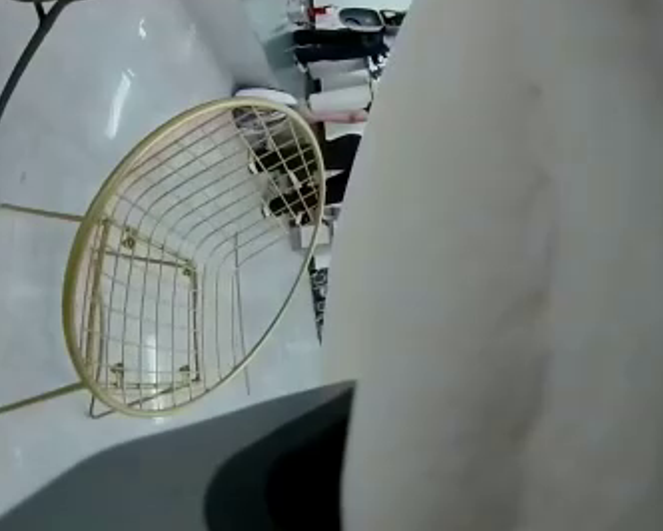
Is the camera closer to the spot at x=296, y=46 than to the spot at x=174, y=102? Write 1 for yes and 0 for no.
0
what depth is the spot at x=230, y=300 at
1.48 m
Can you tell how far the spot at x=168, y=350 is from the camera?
1.01 m
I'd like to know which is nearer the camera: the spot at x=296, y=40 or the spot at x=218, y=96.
the spot at x=218, y=96
